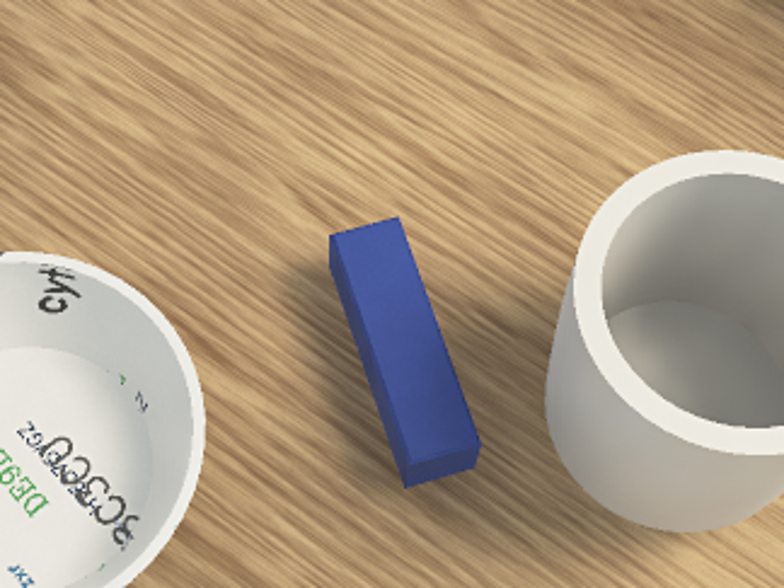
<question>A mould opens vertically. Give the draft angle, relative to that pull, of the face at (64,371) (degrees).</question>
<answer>90</answer>
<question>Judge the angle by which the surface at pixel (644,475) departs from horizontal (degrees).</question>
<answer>88</answer>
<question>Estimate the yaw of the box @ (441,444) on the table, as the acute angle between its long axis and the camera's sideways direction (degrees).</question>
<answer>72</answer>
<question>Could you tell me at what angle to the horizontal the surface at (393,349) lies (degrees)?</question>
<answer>0</answer>
